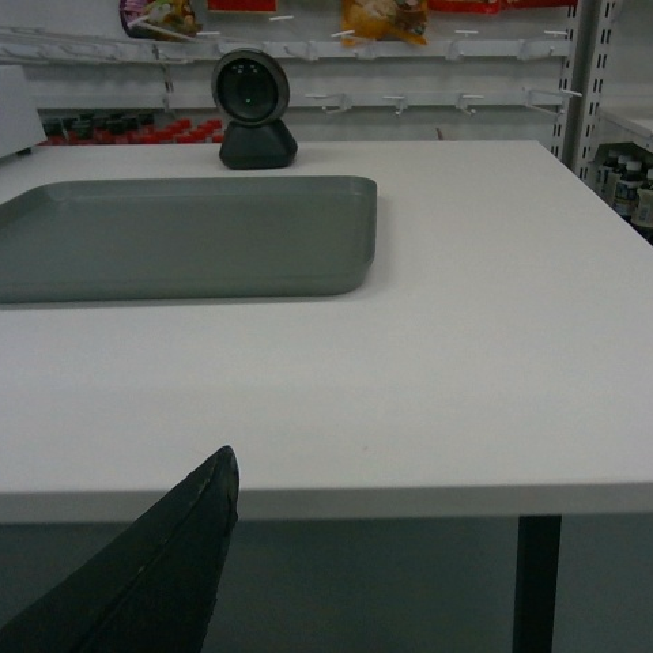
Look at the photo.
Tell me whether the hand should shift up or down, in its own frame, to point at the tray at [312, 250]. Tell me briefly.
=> Shift down.
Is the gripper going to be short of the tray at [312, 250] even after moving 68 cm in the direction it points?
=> Nope
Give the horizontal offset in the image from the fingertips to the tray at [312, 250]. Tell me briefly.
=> From here, 9.6 cm left.
